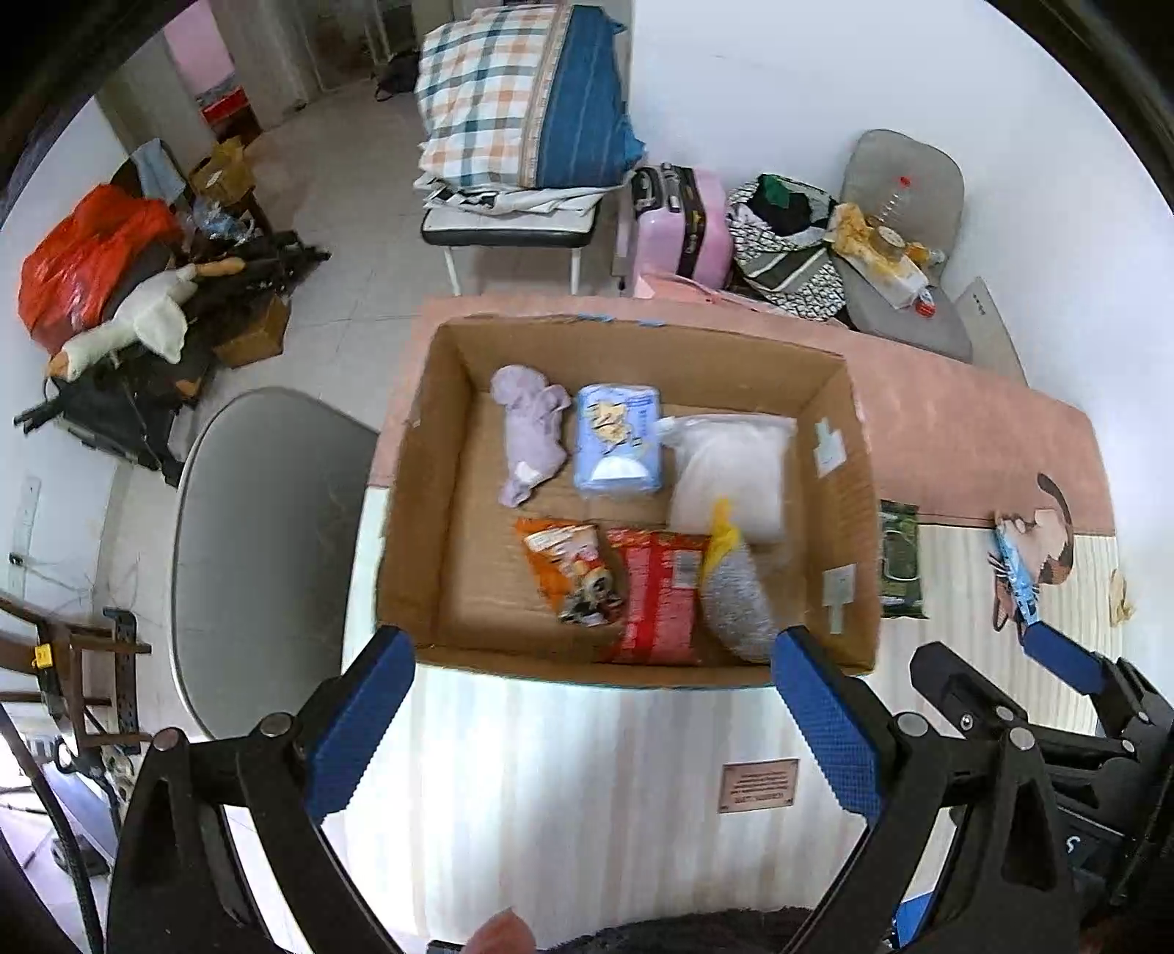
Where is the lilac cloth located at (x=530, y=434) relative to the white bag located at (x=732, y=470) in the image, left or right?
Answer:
left
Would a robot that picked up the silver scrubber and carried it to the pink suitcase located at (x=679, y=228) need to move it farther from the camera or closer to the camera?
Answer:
farther
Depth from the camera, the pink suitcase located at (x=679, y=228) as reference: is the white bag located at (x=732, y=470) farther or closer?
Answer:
closer
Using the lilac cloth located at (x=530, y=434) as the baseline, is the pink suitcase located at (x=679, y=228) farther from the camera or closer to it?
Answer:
farther
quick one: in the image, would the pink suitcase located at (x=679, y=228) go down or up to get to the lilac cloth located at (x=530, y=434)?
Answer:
down
